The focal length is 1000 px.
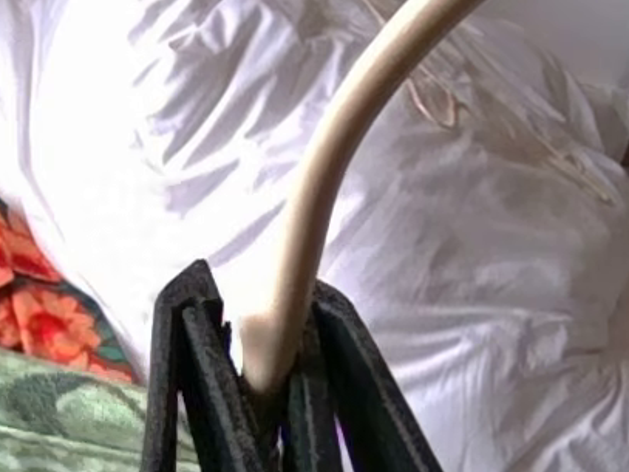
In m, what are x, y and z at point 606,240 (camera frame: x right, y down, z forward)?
(0.304, 0.008, 1.107)

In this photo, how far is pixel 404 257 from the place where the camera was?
0.928 meters

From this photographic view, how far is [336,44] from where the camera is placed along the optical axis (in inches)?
39.11

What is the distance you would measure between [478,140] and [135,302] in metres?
0.367

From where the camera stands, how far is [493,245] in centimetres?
97.8

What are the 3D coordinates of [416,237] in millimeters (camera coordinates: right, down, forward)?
(90, 3, 934)

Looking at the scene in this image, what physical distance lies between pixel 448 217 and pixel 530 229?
0.339ft

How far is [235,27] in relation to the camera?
95.2 cm

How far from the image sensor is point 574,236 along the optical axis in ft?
3.446

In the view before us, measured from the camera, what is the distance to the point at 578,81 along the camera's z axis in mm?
1367

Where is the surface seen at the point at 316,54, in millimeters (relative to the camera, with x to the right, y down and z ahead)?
(-2, -169, 973)

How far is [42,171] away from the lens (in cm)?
104.3

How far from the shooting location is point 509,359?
95.2cm

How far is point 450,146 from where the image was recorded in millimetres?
971

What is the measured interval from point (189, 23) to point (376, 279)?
0.961 ft

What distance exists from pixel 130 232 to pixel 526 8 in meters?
0.675
